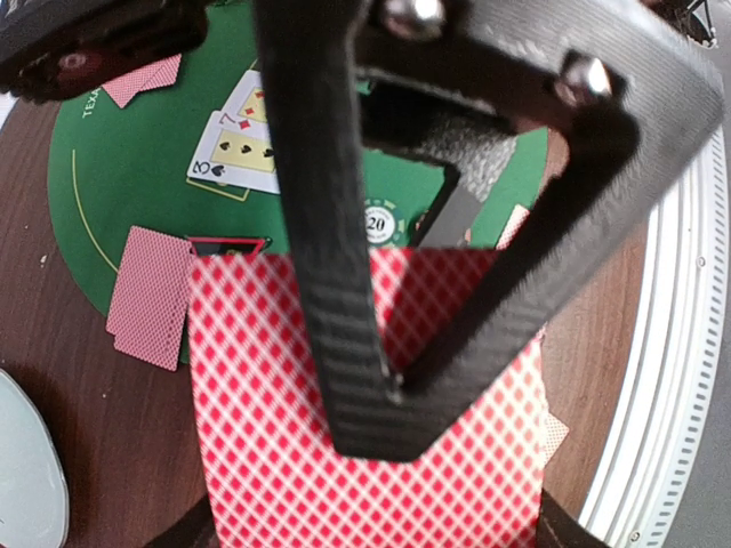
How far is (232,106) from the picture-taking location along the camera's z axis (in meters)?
0.286

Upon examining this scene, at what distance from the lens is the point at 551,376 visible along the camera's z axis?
0.273m

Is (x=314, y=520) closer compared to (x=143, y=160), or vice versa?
(x=314, y=520)

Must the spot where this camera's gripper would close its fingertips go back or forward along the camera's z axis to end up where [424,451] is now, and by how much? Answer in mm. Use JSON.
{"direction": "back", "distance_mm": 32}

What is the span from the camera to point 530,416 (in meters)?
0.062

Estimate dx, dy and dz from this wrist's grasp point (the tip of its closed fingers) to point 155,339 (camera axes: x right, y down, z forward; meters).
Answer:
(-0.166, -0.012, 0.163)

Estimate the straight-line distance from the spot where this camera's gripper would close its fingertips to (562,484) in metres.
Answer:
0.252

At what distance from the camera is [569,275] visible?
0.164 ft

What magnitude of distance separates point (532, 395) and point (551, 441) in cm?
25.4

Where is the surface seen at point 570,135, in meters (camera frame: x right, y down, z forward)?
(0.029, -0.022, 0.049)

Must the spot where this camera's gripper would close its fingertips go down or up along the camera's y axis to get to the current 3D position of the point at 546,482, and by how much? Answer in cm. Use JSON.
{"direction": "down", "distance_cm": 10.6}

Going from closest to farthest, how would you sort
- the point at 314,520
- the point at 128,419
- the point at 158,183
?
the point at 314,520 < the point at 128,419 < the point at 158,183

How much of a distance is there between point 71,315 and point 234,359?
30.9 centimetres

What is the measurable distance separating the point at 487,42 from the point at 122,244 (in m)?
0.318

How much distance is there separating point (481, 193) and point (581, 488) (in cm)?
28.9

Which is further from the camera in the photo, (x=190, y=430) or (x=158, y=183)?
(x=158, y=183)

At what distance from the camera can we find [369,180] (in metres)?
0.282

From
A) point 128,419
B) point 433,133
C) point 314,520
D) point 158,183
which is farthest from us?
point 158,183

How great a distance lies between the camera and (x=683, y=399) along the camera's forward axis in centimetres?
27.1

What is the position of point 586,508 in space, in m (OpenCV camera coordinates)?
(0.182, 0.192, 0.258)

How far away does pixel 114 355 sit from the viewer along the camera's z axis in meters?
0.257

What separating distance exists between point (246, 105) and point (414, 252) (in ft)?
0.944

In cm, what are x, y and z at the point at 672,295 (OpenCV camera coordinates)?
(27.6, 0.9, 28.5)

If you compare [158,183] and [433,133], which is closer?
[433,133]

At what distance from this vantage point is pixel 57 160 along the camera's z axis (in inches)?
10.74

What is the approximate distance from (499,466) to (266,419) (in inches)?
1.64

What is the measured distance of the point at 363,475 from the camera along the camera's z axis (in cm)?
6.0
